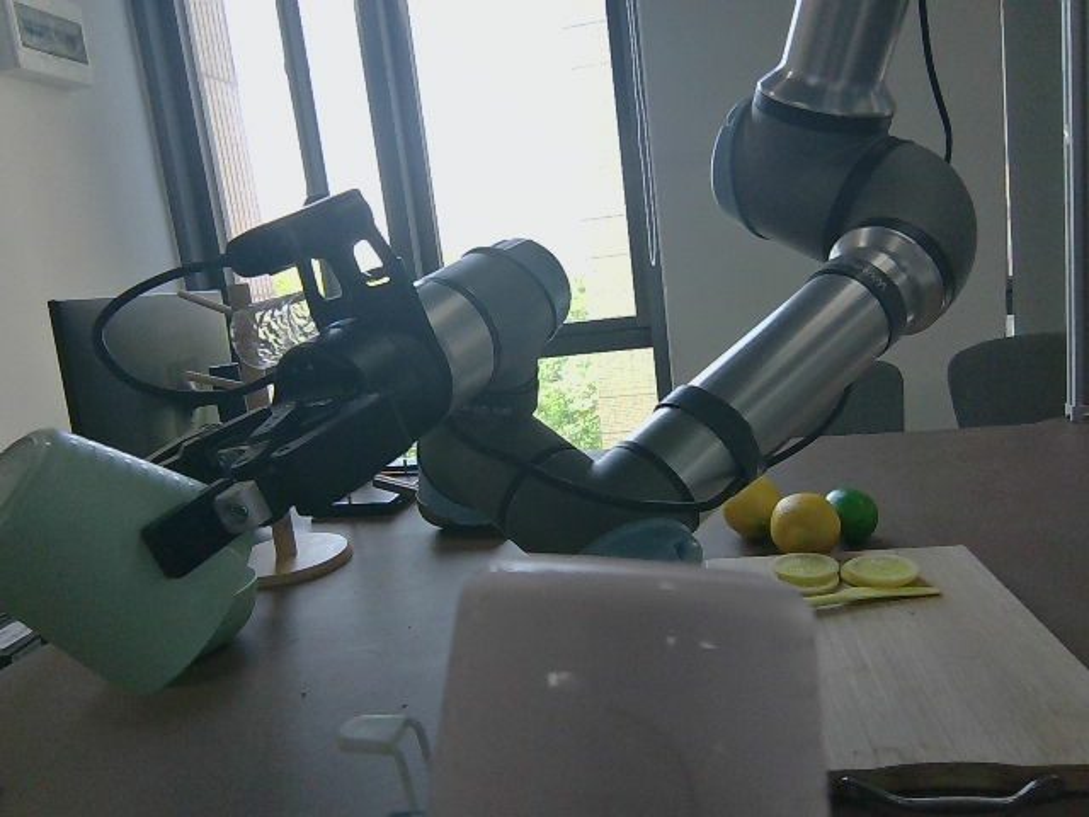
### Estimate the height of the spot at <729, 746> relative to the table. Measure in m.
Roughly 0.218 meters

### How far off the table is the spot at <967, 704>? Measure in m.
Roughly 0.016 meters

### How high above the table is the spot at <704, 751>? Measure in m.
Roughly 0.217 meters

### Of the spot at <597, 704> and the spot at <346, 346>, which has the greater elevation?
The spot at <346, 346>

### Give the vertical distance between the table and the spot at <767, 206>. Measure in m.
Roughly 0.343 meters

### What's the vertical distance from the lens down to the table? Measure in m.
Roughly 0.326 meters

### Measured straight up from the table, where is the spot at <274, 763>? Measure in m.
Roughly 0.000 meters

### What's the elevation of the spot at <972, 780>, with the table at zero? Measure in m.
Roughly 0.016 meters

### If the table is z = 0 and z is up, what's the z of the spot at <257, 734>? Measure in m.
Roughly 0.000 meters

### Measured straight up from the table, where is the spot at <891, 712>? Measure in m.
Roughly 0.016 meters

